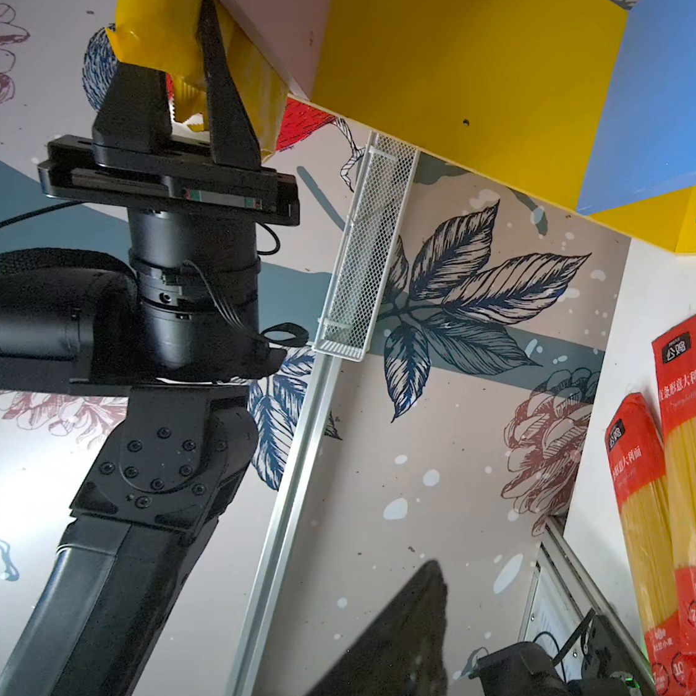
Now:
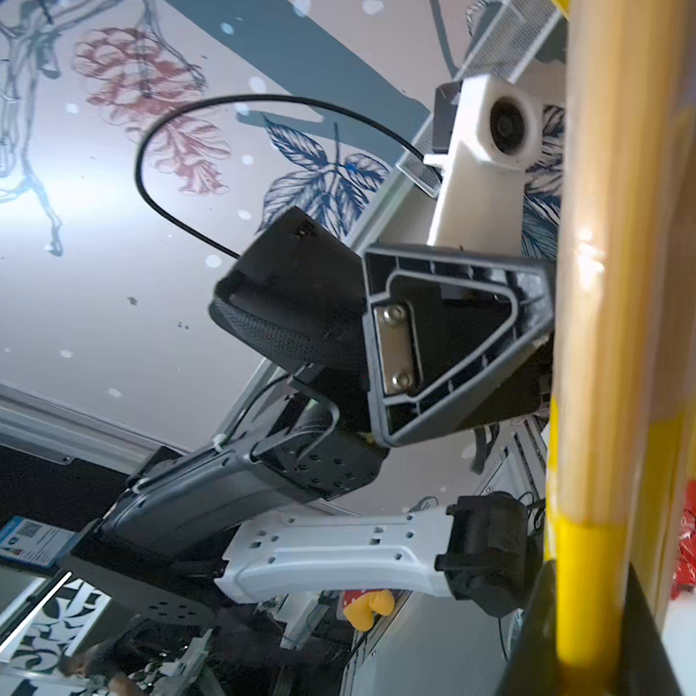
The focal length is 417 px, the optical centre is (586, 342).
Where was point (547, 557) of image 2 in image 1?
moved
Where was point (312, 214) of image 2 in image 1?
[256, 423]
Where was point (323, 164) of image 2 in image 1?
hidden
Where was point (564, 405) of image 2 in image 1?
moved
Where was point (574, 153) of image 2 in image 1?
moved
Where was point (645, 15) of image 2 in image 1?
out of view
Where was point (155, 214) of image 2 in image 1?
hidden
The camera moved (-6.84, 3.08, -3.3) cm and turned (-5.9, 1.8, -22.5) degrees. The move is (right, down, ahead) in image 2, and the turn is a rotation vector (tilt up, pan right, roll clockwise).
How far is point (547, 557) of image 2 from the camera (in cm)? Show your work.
Same point in image 1: it moved, so can't triangulate
Depth ≈ 9.1 cm
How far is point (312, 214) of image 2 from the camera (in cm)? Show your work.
Same point in image 1: (256, 423)
Lens distortion: small, but non-square pixels can throw off triangulation
Depth ≈ 55.1 cm
